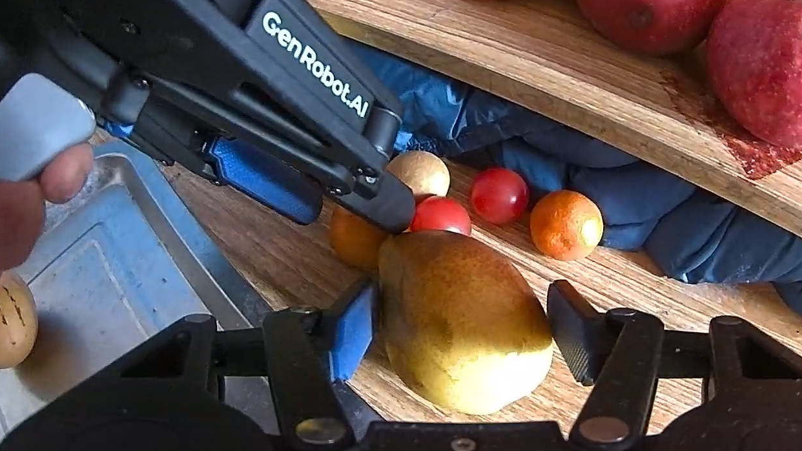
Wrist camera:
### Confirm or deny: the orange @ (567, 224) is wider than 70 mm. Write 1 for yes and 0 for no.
0

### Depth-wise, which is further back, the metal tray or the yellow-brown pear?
the metal tray

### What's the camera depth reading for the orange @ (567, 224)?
approx. 190 mm

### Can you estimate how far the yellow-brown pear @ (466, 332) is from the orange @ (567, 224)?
approx. 85 mm

